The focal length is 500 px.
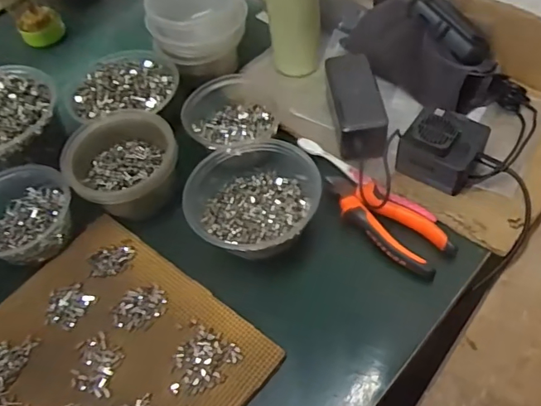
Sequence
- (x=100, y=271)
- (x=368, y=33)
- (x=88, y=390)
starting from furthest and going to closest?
(x=368, y=33)
(x=100, y=271)
(x=88, y=390)

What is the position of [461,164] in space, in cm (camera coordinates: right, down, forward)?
(19.6, -3.9, 50.1)

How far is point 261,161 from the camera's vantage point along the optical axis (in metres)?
0.579

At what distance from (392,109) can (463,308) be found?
26.8cm

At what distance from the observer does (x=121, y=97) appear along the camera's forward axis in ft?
2.026

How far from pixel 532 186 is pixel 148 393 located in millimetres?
436

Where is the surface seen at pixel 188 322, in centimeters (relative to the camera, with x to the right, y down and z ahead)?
(-7.8, 11.5, 47.7)

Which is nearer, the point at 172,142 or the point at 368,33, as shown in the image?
the point at 172,142

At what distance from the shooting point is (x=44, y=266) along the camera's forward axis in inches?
21.65

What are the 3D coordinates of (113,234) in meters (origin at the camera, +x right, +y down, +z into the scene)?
(-0.172, 0.036, 0.565)

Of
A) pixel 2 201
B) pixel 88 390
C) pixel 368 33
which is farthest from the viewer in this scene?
pixel 368 33

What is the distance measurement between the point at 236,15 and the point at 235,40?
0.029 metres

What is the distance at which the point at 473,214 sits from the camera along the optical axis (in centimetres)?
51.0

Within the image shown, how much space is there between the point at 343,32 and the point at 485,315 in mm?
422

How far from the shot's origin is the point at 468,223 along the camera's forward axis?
1.648ft

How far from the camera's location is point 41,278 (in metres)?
0.547

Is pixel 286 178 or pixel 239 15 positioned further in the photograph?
pixel 239 15

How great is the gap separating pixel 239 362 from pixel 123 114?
31.6cm

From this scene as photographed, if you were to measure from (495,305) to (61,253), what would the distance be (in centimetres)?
45.5

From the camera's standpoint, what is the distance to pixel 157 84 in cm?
61.8

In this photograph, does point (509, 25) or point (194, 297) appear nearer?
point (194, 297)

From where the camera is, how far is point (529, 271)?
0.486 meters

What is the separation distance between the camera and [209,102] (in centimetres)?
61.1
